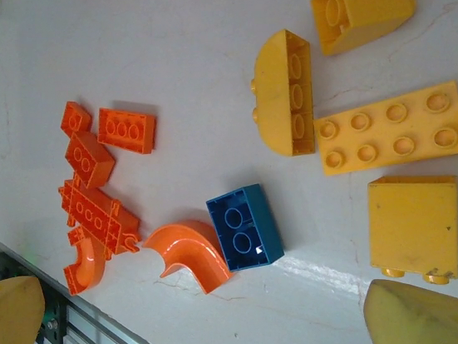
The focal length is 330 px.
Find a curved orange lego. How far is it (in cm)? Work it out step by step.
Pixel: (187, 243)
Edges: (171, 224), (209, 292)
Apparent size = sqrt((209 - 171)^2 + (292 - 224)^2) = 78 px
Actual size: about 5.6 cm
Distance from the camera = focal length * actual size / apparent size = 330 * 5.6 / 78 = 23.7 cm
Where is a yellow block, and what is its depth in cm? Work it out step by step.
Pixel: (281, 85)
Edges: (278, 32), (284, 154)
Apparent size = sqrt((284 - 278)^2 + (154 - 32)^2) = 122 px
Actual size: about 6.1 cm
Distance from the camera = focal length * actual size / apparent size = 330 * 6.1 / 122 = 16.5 cm
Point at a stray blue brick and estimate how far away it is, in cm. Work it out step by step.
Pixel: (240, 214)
Edges: (233, 191), (258, 265)
Apparent size = sqrt((258 - 233)^2 + (265 - 191)^2) = 78 px
Actual size: about 4.7 cm
Distance from the camera = focal length * actual size / apparent size = 330 * 4.7 / 78 = 19.9 cm
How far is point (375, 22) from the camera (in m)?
0.143
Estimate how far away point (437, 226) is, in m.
0.129
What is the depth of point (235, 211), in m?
0.208
